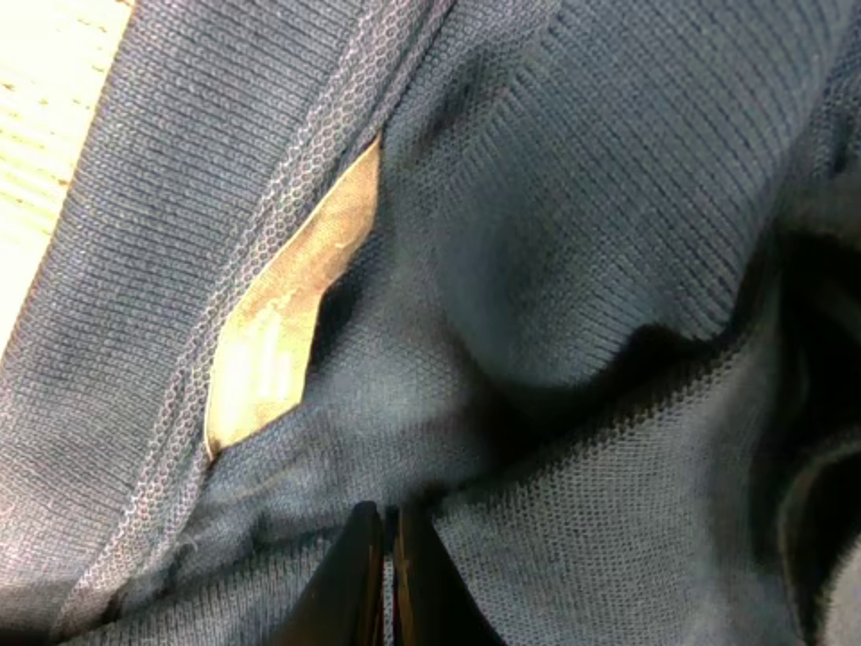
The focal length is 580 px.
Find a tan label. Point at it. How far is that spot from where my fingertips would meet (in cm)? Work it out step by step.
Where the fingertips would meet: at (388, 530), depth: about 9.5 cm
Tan label: at (268, 331), depth: about 8.4 cm
Forward = object depth - fingertip depth = 8.4 - 9.5 = -1.1 cm
Right of the fingertips: about -1.7 cm
Down from the fingertips: about -3.3 cm
Total distance = sqrt(forward^2 + right^2 + down^2) = sqrt((-1.1)^2 + (-1.7)^2 + (-3.3)^2) = 3.9 cm
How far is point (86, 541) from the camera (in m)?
0.090
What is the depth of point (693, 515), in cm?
9.5
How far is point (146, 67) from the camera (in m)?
0.073
